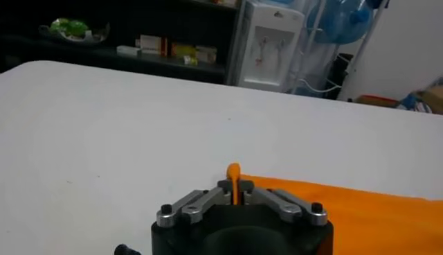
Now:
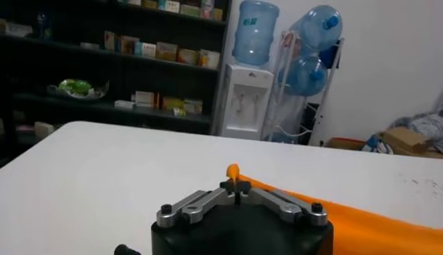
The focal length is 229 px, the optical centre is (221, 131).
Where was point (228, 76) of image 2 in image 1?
[248, 16]
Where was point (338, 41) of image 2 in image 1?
out of view
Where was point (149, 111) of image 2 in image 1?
[156, 59]
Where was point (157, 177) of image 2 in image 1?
[151, 151]
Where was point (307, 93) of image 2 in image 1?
[342, 40]
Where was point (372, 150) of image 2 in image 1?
[407, 110]
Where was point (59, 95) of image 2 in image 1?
[53, 39]
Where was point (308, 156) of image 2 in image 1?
[372, 121]
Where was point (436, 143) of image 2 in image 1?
out of view
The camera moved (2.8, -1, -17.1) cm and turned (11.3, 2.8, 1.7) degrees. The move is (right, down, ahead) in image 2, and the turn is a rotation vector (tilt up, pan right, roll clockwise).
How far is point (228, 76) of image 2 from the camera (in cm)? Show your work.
Same point in image 1: (248, 16)
Lens distortion: small
With the camera's turn undone = (248, 16) rotated by (-11.3, -2.8, -1.7) degrees = (233, 68)
Disparity in y = 68 - 76 = -8 px, too small to triangulate
Depth by eye ≈ 162.3 cm
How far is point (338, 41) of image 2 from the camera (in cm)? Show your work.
Same point in image 1: out of view, so can't triangulate
Depth by eye ≈ 153.8 cm
